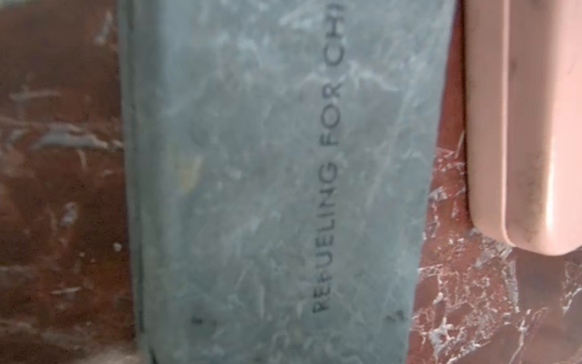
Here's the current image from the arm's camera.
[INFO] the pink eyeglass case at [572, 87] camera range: 12 centimetres
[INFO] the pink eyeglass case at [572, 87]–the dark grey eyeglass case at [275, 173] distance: 10 centimetres
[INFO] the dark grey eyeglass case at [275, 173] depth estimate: 7 centimetres
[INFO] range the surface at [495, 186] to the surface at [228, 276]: 11 centimetres
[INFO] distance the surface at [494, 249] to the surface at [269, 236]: 14 centimetres
